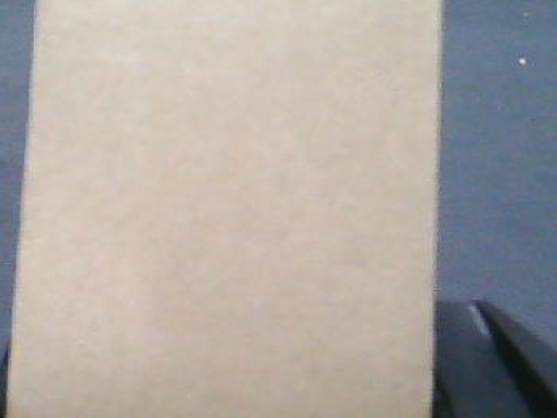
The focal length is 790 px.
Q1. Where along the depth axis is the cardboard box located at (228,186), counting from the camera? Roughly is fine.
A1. 9 centimeters.

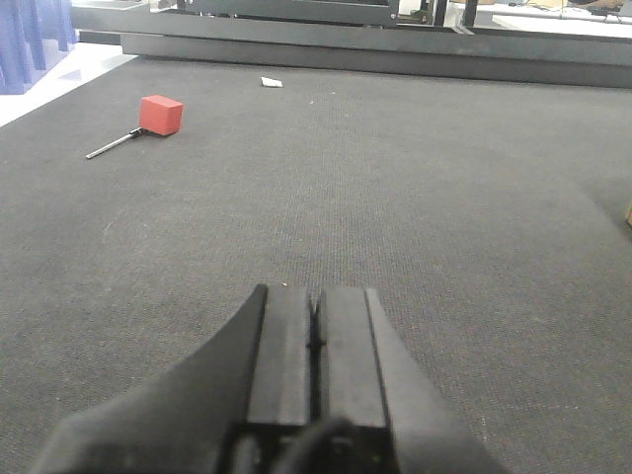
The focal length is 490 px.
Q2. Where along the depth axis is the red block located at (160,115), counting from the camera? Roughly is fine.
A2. 56 centimeters.

